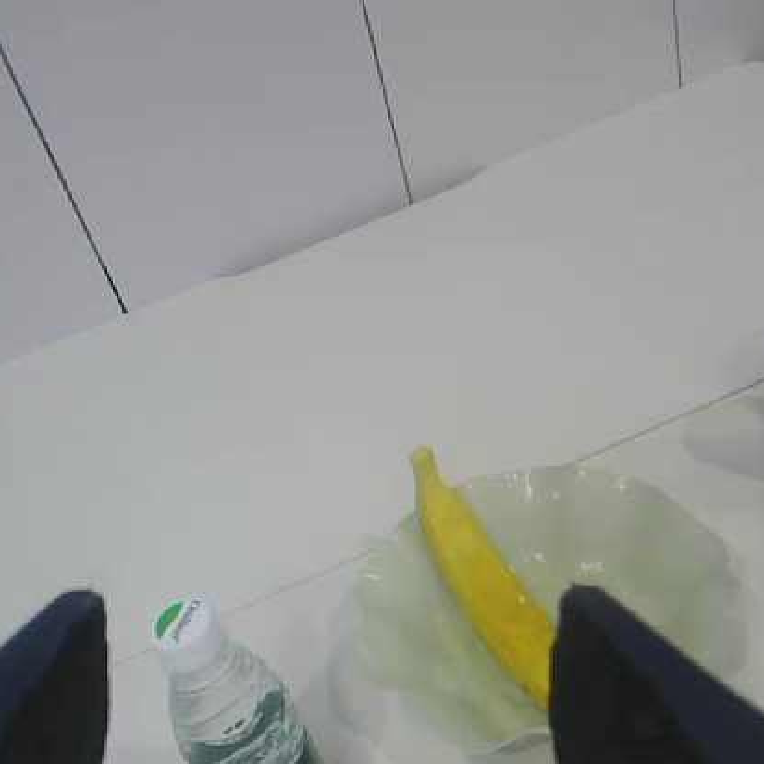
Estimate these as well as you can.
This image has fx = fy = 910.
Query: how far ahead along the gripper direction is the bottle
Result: Estimated 24.1 centimetres.
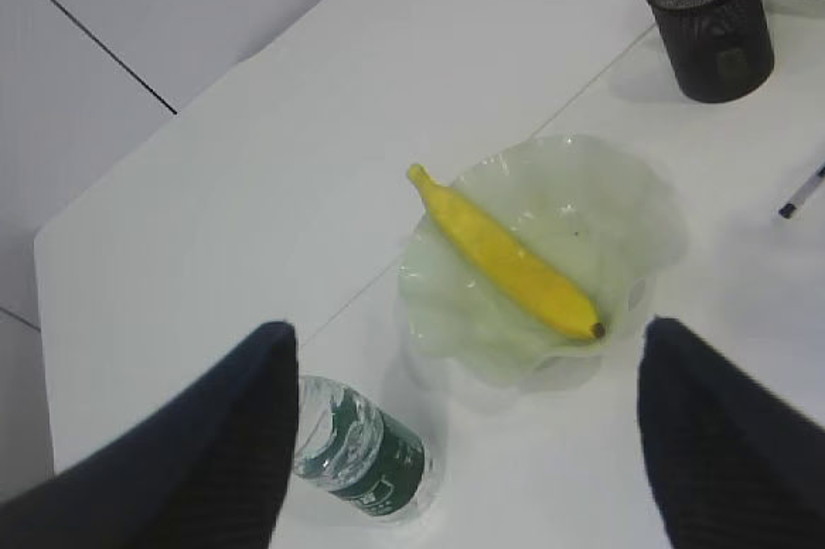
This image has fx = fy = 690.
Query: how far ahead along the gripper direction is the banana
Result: Estimated 40.0 centimetres.
